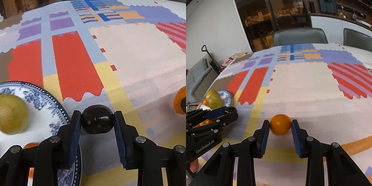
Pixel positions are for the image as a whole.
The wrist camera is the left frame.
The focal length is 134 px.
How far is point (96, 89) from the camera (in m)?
0.191
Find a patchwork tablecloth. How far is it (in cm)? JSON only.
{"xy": [142, 54], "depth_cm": 24.4}
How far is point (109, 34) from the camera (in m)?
0.288
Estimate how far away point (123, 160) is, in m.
0.072
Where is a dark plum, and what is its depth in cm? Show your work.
Location: (97, 121)
Opposite edges: (96, 104), (98, 133)
Span in the image = √((98 - 96)² + (133 - 104)²) = 29 px
Real span ≈ 2.6 cm
Distance from the camera = focal length · real span / span in the image = 134 · 2.6 / 29 = 12.0 cm
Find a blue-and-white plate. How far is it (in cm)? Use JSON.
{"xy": [47, 98], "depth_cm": 16.5}
